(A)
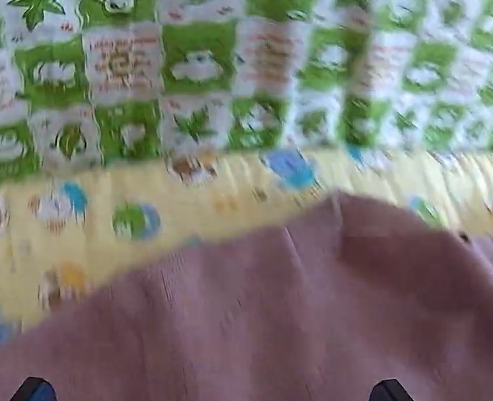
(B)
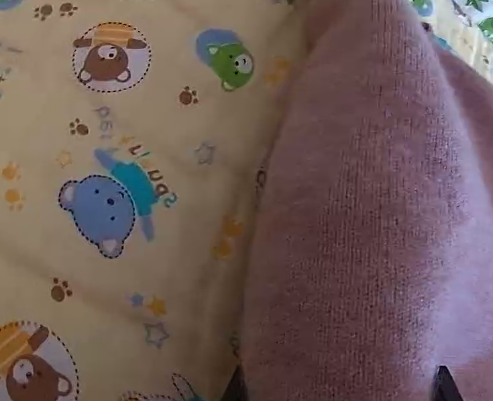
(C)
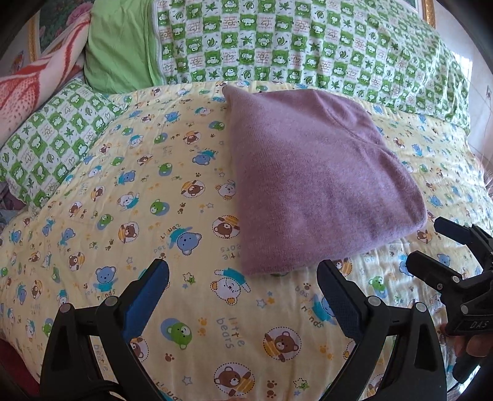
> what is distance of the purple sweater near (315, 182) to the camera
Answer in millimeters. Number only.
163
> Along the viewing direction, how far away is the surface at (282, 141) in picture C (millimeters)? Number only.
183
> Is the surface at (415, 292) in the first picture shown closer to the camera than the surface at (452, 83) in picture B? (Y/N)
N
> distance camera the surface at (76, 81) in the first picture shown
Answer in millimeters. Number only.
202
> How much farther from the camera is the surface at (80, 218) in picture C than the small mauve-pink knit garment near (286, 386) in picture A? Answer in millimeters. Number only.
45
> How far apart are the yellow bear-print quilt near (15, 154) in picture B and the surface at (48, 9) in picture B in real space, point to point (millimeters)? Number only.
61
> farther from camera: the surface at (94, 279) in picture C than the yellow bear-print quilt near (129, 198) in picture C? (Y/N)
N
